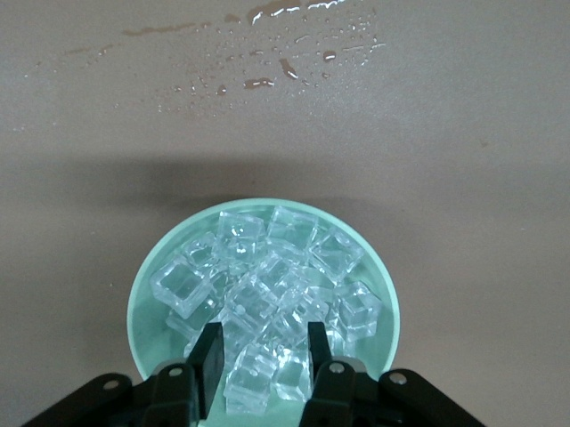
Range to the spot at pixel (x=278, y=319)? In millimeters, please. 187 millimeters.
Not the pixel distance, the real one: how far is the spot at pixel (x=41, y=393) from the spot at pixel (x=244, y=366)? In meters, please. It comes to 0.16 meters.
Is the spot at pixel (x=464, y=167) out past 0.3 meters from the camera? No.
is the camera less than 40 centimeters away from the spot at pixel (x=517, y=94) Yes.
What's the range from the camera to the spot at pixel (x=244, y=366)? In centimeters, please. 19 centimeters, roughly.
